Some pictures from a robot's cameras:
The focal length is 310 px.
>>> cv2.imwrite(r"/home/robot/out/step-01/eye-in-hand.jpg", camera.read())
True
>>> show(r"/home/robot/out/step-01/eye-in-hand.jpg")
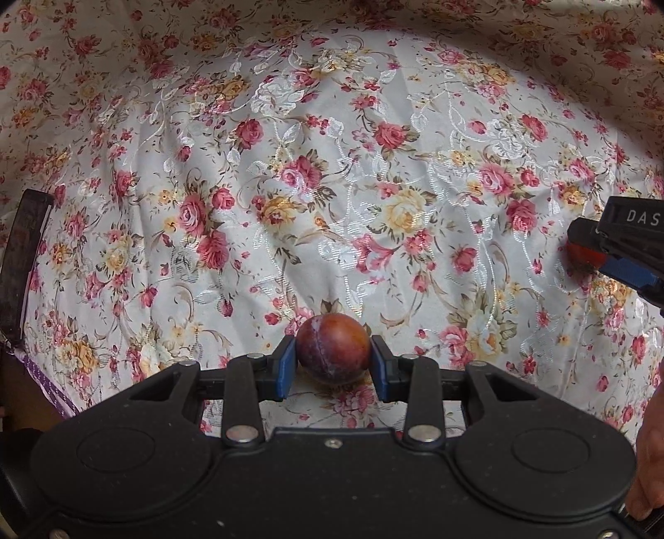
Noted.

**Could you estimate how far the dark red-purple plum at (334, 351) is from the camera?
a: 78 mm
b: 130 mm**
b

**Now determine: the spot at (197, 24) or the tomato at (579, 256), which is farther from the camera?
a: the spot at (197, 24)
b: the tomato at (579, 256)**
a

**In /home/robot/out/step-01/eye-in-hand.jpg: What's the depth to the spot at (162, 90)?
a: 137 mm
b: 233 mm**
b

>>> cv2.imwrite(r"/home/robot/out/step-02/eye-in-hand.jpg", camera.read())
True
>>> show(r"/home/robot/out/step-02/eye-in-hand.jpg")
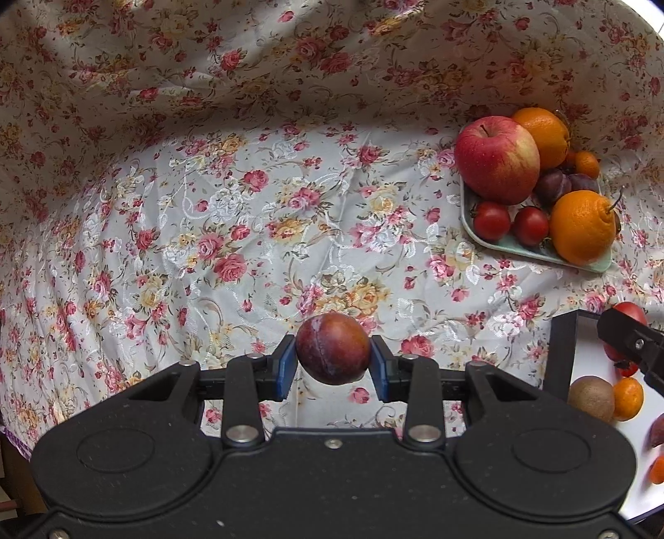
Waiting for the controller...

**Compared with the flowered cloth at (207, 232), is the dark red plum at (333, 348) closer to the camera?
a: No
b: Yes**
b

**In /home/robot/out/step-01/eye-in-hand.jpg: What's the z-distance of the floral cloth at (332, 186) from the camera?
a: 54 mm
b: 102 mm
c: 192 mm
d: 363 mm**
c

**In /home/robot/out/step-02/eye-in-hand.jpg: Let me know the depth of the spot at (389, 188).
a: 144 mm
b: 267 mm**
b

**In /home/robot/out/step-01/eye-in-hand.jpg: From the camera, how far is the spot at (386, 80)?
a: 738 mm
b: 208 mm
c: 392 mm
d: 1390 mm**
b

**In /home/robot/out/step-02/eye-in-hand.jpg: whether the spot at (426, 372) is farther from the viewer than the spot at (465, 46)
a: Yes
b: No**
b

